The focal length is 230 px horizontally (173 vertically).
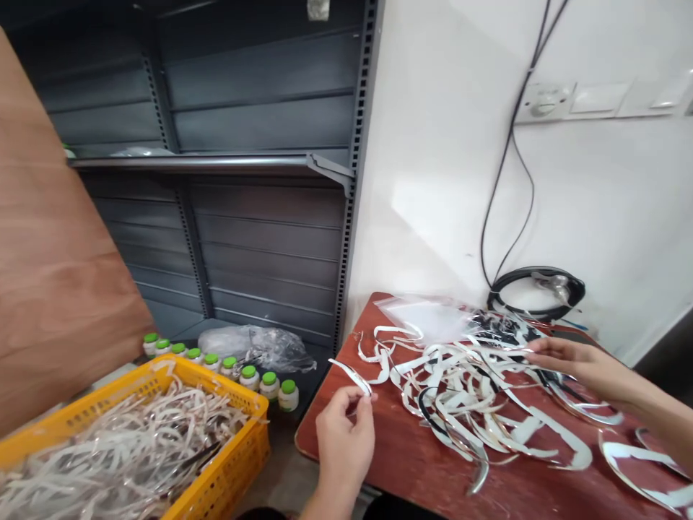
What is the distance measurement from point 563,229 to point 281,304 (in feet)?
3.206

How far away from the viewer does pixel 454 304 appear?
29.69 inches

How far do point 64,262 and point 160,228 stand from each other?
0.377 metres

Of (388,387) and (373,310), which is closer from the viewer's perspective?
(388,387)

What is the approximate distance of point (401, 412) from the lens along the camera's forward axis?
1.251 ft

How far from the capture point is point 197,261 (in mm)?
1010

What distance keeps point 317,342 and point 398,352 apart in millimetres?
569

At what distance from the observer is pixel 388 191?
2.243 feet

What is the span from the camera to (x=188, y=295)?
3.747ft

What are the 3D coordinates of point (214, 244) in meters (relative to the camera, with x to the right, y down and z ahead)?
(-0.581, -0.090, 0.959)

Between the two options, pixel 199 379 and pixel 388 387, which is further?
pixel 199 379

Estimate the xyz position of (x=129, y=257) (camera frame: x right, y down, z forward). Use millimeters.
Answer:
(-1142, -19, 1116)

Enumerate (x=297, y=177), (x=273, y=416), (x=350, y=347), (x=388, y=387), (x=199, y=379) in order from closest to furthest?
(x=388, y=387) → (x=350, y=347) → (x=297, y=177) → (x=199, y=379) → (x=273, y=416)

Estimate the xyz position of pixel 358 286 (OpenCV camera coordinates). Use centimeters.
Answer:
(4.2, 13.5, 87.4)

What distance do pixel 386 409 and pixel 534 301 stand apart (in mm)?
622

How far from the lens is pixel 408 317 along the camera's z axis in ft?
2.191

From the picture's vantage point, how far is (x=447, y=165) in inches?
24.19

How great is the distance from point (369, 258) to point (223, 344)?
71.7 cm

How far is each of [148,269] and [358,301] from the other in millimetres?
1114

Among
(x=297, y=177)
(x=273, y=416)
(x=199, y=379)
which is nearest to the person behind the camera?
(x=297, y=177)

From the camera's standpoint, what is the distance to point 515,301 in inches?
29.02

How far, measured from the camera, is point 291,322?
1.000 metres
